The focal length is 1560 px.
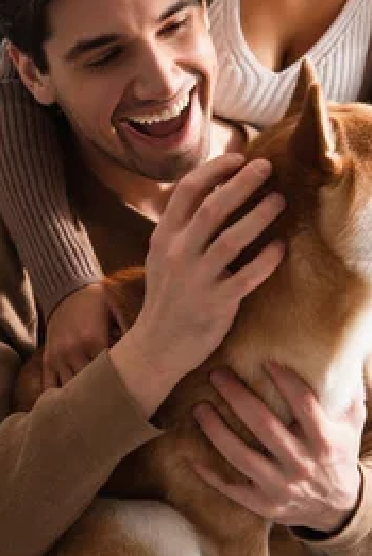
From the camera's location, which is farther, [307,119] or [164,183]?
[164,183]

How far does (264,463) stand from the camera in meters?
1.34

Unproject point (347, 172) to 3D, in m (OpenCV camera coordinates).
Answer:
(0.13, -0.09, 1.29)

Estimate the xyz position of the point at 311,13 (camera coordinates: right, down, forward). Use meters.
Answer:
(0.15, -0.32, 1.86)

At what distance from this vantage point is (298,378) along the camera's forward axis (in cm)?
137

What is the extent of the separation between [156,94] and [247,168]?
0.53 feet

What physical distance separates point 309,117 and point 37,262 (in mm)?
323

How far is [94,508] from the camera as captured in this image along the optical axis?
1342 mm

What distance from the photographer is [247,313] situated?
135cm

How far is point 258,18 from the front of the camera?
183 centimetres

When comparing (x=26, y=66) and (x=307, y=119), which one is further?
(x=26, y=66)

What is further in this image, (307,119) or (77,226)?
(77,226)

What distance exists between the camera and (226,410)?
1.37 metres

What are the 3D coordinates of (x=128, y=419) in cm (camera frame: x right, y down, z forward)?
(-5, 12, 129)

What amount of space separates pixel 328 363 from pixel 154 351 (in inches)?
6.6

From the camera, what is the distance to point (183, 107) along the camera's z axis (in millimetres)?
1438

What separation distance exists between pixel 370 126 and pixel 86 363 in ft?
1.07

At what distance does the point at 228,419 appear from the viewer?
1.37 metres

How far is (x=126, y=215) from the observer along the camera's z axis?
5.14 feet

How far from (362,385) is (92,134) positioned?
0.36 metres

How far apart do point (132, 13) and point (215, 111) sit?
336 millimetres
